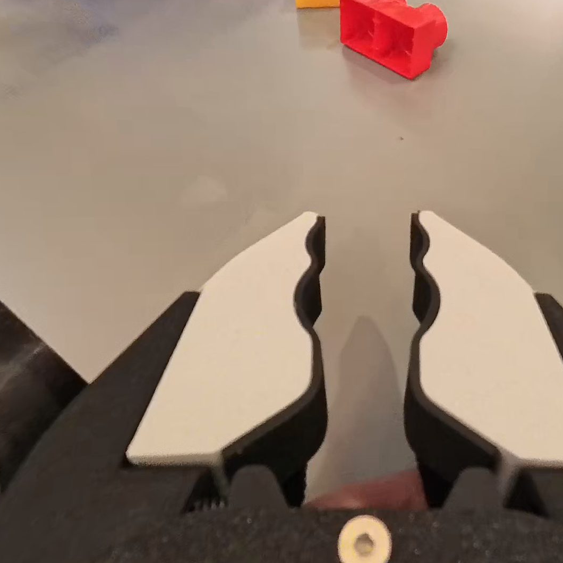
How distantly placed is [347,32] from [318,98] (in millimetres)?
56

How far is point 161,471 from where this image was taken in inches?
2.66

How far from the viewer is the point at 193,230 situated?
0.228 metres

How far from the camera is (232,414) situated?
73 millimetres

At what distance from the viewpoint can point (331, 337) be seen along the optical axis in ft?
0.600

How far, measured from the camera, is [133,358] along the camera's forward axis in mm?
86

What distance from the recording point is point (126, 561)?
2.16 inches

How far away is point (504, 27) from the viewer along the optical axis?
25.2 cm

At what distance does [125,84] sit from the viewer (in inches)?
11.84

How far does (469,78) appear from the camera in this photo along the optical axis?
9.33 inches

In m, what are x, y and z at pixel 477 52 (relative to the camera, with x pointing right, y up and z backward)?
(0.126, 0.149, -0.246)

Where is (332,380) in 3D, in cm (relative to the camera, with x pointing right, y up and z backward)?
(2.2, -3.9, -17.4)

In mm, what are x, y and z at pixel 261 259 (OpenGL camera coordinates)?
(-4, 6, -106)
